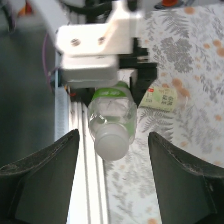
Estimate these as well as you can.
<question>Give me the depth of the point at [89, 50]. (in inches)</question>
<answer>about 5.1in</answer>
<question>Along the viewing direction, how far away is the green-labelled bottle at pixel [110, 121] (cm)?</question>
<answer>about 18.8cm</answer>
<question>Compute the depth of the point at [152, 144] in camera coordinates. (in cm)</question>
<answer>about 13.7cm</answer>
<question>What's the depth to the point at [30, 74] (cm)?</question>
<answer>about 62.0cm</answer>
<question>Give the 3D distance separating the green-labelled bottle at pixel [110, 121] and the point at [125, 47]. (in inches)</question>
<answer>about 3.2in</answer>
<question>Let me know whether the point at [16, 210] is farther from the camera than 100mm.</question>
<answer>nope</answer>
